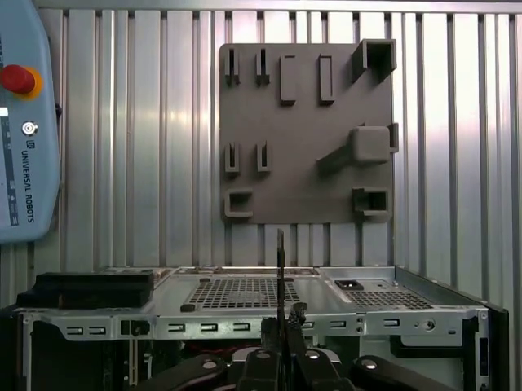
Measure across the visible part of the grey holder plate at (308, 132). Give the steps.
True span ≈ 21.4 cm
Edges: (307, 45), (309, 222)
Span in pixels = √((309 − 307)² + (222 − 45)²) = 177 px
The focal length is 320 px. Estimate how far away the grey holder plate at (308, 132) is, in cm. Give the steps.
Depth = focal length × true span / span in pixels = 320 × 21.4 / 177 = 38.7 cm
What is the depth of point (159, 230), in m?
0.386
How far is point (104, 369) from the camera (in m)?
0.368
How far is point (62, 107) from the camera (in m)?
0.383
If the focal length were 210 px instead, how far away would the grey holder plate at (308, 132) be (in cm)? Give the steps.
Depth = focal length × true span / span in pixels = 210 × 21.4 / 177 = 25.4 cm
